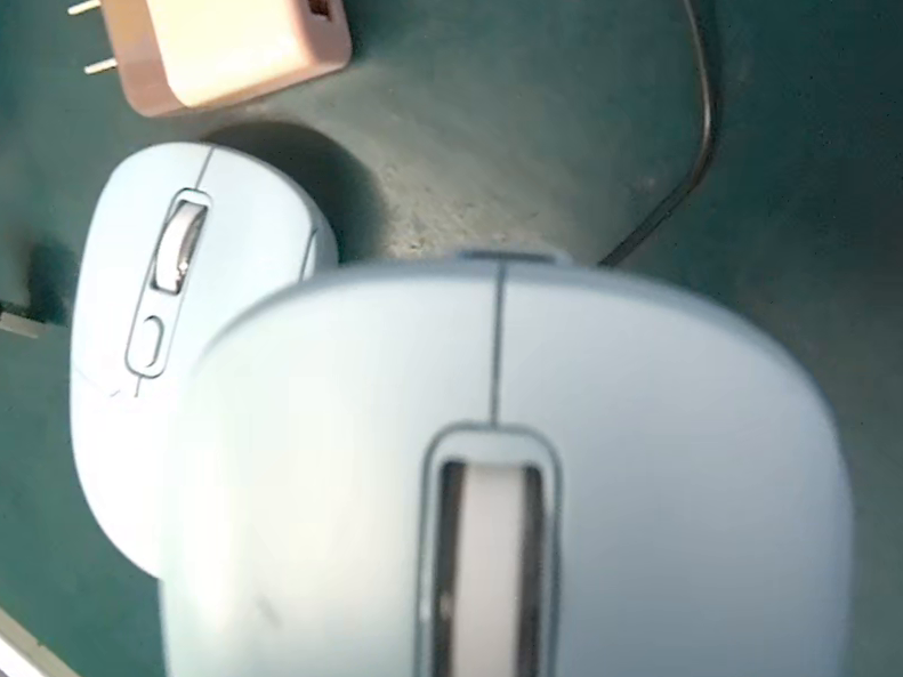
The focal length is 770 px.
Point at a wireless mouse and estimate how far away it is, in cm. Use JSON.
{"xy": [506, 548], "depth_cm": 6.3}
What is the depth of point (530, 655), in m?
0.063
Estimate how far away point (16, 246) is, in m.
0.216
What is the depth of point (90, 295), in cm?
17.6
